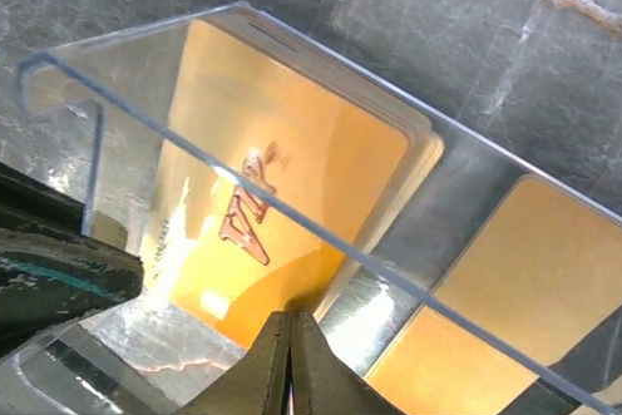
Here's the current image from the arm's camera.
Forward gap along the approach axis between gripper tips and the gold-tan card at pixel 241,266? 0.011 meters
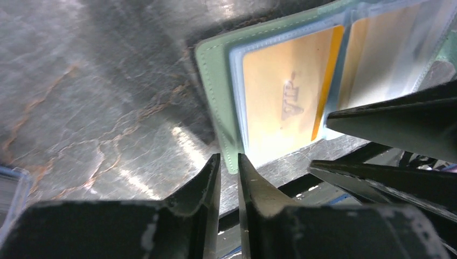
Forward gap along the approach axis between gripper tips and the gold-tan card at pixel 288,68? 0.020 meters
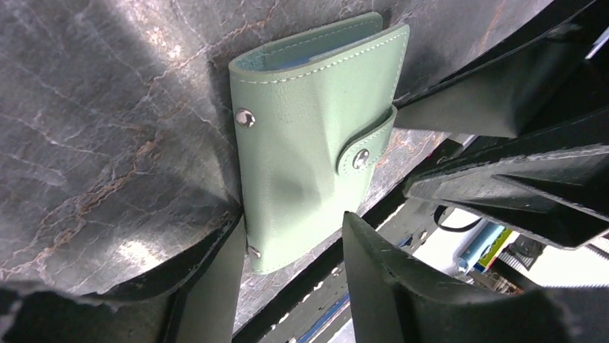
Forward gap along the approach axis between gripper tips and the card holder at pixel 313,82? 0.010 meters
